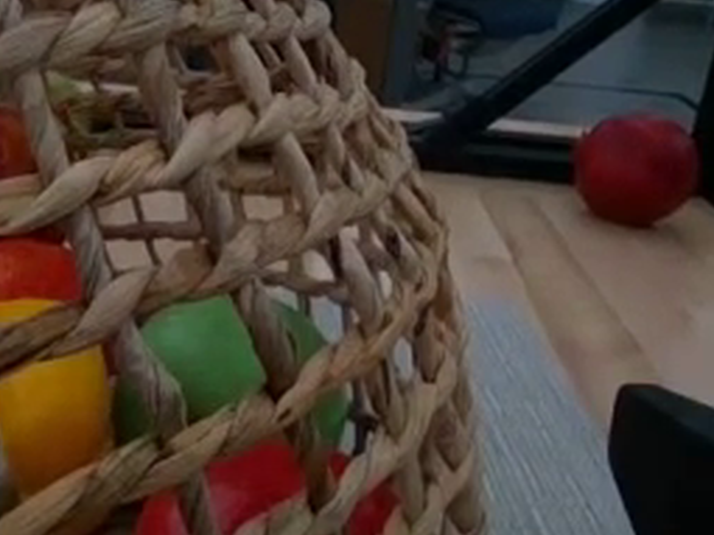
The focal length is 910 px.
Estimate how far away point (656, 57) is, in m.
4.421
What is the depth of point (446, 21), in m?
3.423
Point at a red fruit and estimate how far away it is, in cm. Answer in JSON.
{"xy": [634, 152], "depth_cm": 66.4}
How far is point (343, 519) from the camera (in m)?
0.173
